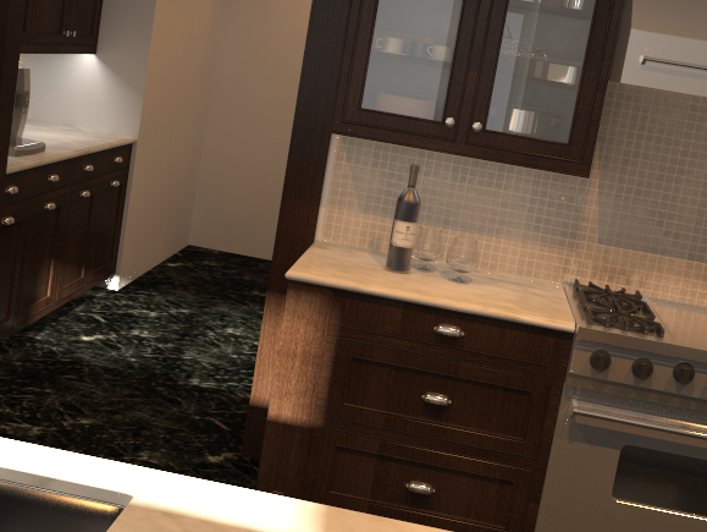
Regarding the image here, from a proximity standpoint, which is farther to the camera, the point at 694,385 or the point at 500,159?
the point at 500,159

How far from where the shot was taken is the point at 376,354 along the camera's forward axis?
353cm

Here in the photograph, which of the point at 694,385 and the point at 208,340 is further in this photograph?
the point at 208,340

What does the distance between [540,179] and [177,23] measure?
3.28 m

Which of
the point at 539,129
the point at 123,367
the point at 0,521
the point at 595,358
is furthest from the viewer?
the point at 123,367

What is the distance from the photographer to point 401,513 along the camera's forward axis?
362 cm

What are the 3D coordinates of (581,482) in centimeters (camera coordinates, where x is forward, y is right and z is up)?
(351, 73, -69)

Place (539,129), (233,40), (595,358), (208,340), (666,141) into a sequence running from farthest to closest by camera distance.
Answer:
(233,40)
(208,340)
(666,141)
(539,129)
(595,358)

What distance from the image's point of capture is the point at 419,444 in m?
3.57

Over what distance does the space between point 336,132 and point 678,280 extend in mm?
1377

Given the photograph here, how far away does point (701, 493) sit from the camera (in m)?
3.49

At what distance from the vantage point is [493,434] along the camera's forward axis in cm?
353

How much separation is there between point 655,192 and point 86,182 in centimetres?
295

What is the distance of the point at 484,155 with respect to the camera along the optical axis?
3667 mm

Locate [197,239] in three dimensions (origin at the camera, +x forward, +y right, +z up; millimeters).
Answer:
(7830, -1134, 198)

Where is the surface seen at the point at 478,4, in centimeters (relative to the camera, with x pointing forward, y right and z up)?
(357, 42, 88)

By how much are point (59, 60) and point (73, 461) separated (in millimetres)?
4695

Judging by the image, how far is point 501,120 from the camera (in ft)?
12.0

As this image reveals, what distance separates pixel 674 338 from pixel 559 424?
0.45m

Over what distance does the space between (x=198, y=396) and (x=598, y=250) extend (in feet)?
6.32

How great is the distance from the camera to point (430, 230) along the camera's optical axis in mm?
3781

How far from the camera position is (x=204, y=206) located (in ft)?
25.5

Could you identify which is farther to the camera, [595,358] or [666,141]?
[666,141]
